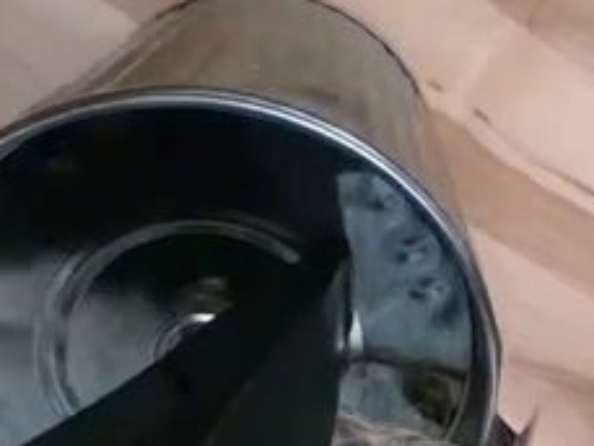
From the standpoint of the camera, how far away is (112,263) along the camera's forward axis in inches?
4.34

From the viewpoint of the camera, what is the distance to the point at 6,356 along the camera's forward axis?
0.113 meters

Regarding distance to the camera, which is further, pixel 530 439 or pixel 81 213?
pixel 530 439

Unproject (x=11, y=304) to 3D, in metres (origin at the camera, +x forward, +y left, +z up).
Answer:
(0.111, 0.035, -0.010)

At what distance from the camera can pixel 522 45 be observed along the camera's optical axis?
165 millimetres

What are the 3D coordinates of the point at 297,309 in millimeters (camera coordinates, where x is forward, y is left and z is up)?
(87, 0, -9)

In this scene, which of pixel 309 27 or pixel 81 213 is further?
pixel 309 27

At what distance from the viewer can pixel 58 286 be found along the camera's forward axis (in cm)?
11.1

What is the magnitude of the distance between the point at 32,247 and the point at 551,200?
0.369 feet

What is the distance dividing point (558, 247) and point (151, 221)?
0.352 ft

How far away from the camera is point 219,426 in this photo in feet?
0.212

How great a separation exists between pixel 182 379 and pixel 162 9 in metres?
0.109

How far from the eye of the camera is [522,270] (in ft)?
0.611

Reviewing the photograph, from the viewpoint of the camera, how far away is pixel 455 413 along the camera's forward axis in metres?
0.108

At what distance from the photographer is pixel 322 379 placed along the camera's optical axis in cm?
9.5

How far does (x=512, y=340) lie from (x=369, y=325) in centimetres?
9.5
